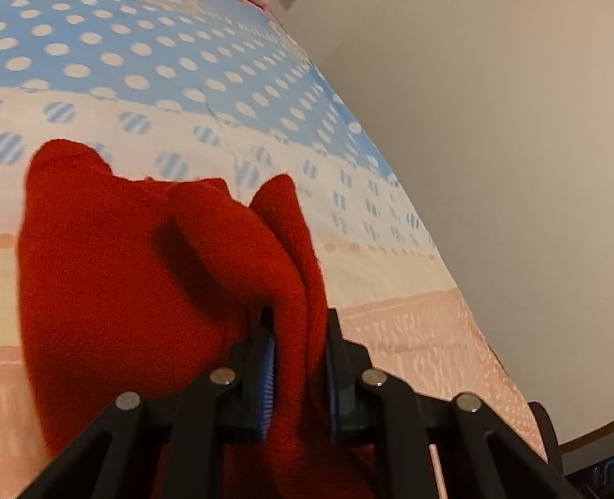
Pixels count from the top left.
the spot at column 404, row 275 distance to camera (centimeters): 39.7
the spot at column 422, row 489 distance from viewpoint (centimeters): 4.4
the spot at column 565, row 220–the bare wall located at column 537, row 94 distance (centimeters): 51.7
pixel of the red garment: column 114, row 278
